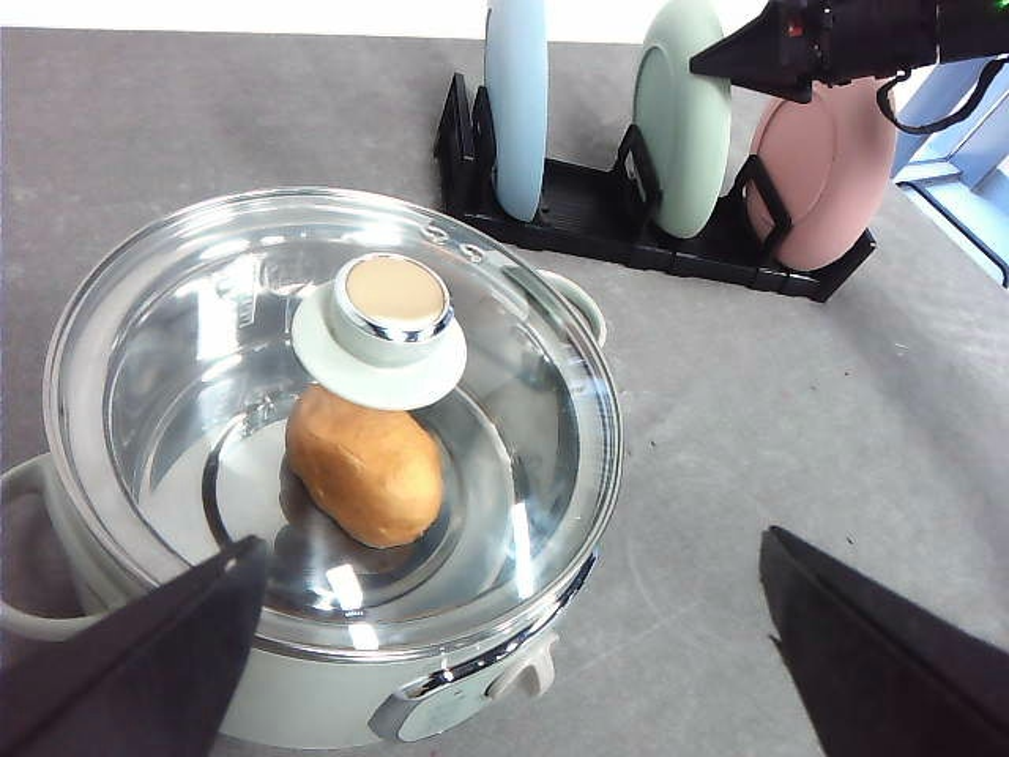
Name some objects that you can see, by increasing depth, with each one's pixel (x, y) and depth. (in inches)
1. brown bread roll: [377, 473]; 13.2 in
2. clear glass lid: [174, 382]; 13.5 in
3. blue plate: [516, 65]; 19.0 in
4. green plate: [683, 117]; 21.8 in
5. pink plate: [830, 160]; 24.2 in
6. black dish rack: [584, 212]; 27.1 in

